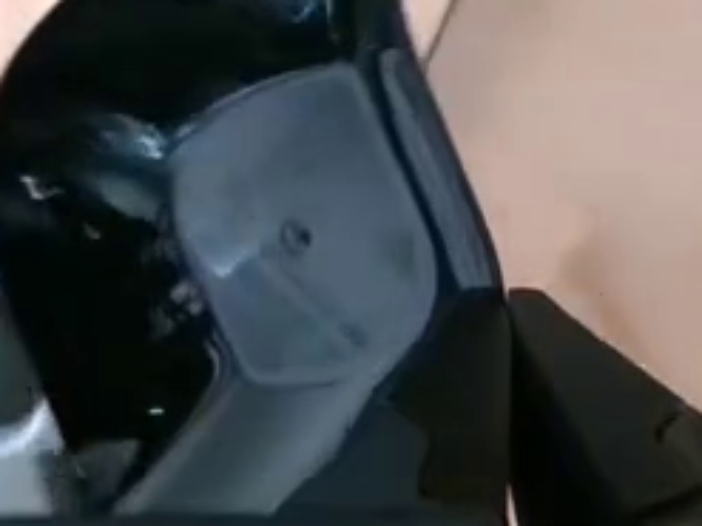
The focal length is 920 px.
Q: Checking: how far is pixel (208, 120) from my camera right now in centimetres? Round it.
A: 12
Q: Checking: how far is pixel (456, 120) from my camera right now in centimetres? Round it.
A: 24
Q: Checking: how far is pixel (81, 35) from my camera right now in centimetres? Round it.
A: 12
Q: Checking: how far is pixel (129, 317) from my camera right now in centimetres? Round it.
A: 14
